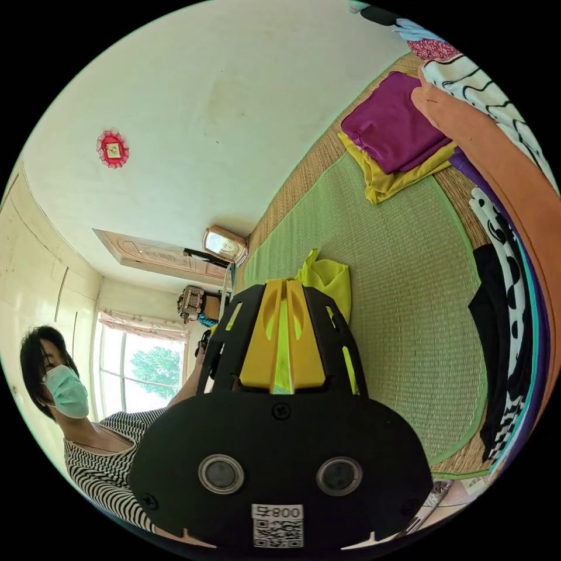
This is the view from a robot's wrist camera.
From the camera, how far is the spot at (x=342, y=175), in centimetres? Format: JSON
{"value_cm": 46.4}

From the camera, how far is the spot at (x=156, y=370), in centimetres? Format: JSON
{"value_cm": 297.1}

From the camera, how far is the spot at (x=210, y=314), in centimetres? Format: JSON
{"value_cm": 306.9}

From the camera, how far is the spot at (x=404, y=356), in centimetres? Format: JSON
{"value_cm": 22.4}

From the camera, how far is the spot at (x=412, y=207), in centimetres? Format: JSON
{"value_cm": 25.1}

From the camera, how far is the spot at (x=170, y=208), in centimetres? Format: JSON
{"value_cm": 109.6}

